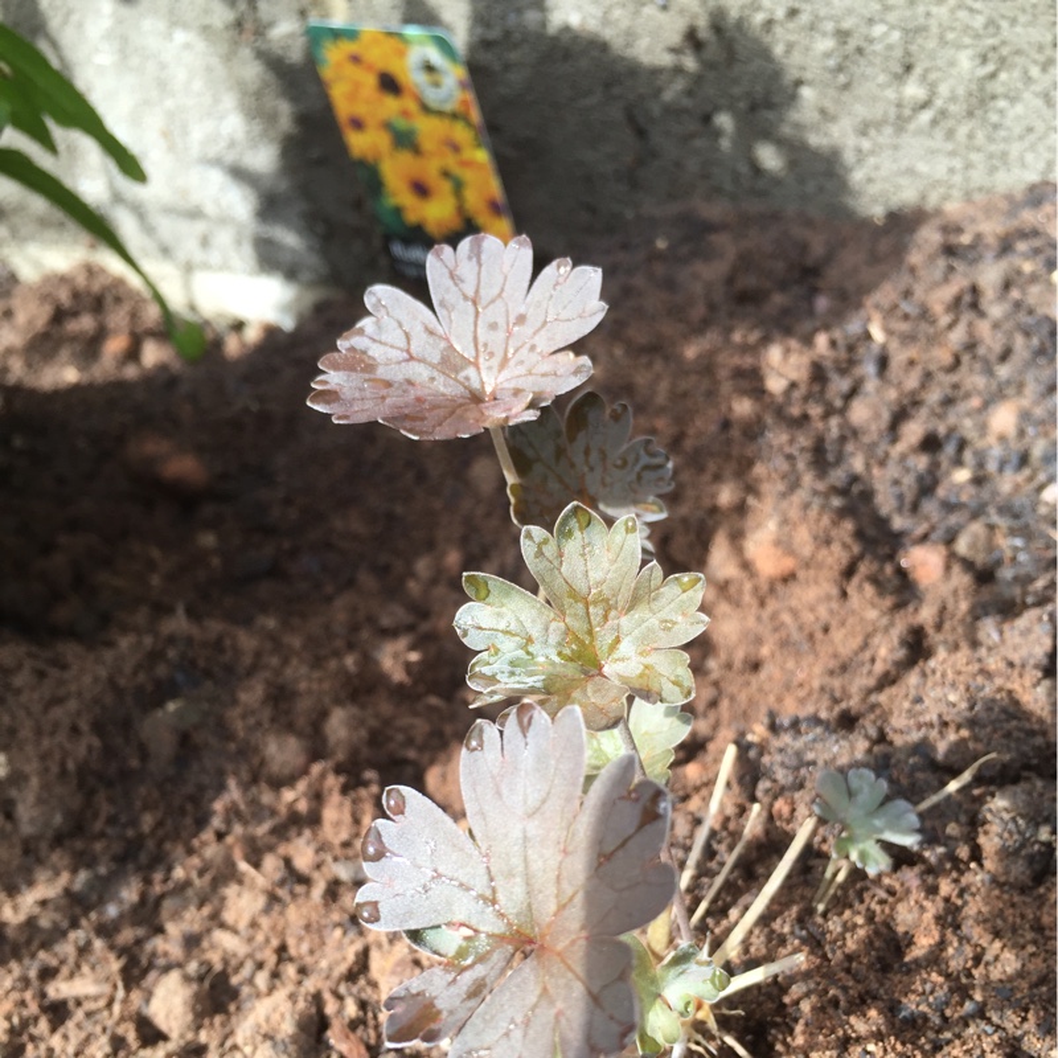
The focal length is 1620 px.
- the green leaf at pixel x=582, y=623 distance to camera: 8.5 inches.
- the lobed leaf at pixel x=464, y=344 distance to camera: 8.9 inches.
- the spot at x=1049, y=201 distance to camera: 12.7 inches.
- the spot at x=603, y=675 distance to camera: 8.5 inches.
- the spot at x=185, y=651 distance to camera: 12.3 inches.
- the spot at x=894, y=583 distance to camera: 11.6 inches.
